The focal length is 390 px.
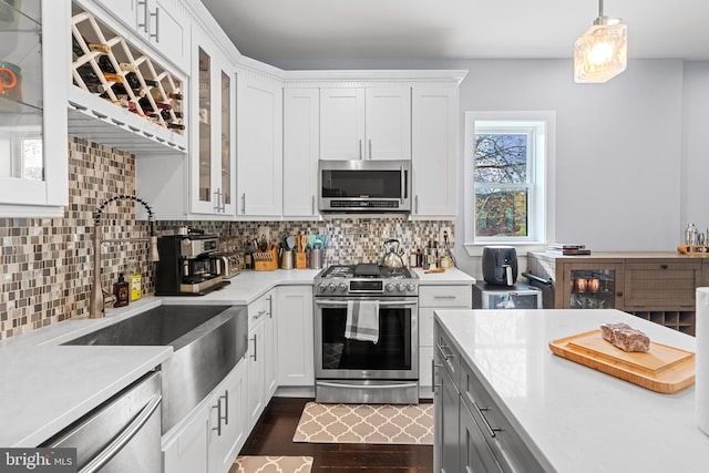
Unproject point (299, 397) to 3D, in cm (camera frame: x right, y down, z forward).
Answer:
(-42, 122, 295)

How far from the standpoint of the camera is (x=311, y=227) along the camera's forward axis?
3.54 metres

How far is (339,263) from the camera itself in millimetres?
3533

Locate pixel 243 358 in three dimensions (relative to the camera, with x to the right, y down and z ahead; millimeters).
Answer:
(-615, 674, 2154)

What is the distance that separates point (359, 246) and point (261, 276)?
94 centimetres

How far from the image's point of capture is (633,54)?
3512 mm

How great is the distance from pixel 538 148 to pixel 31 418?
154 inches

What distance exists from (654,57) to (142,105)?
4.24 m

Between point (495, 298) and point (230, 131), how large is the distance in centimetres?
245

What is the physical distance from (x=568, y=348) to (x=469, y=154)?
2.67 meters

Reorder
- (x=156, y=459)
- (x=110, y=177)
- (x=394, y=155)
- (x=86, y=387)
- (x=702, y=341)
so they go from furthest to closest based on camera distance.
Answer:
(x=394, y=155) → (x=110, y=177) → (x=156, y=459) → (x=86, y=387) → (x=702, y=341)

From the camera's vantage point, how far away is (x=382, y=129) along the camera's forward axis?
3.21 meters

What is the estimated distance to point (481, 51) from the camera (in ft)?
11.3

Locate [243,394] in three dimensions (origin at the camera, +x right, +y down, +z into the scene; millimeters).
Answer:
(-619, 880, 2166)

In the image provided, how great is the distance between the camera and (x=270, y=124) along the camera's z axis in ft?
10.4

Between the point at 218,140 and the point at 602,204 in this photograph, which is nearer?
the point at 218,140

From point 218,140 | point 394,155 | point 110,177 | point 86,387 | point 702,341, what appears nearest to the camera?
point 702,341

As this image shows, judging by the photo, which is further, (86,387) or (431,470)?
(431,470)

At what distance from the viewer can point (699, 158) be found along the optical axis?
3.63 metres

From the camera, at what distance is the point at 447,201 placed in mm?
3219

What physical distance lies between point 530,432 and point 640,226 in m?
3.70

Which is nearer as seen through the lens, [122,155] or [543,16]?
[122,155]

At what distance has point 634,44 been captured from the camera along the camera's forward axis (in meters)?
3.32
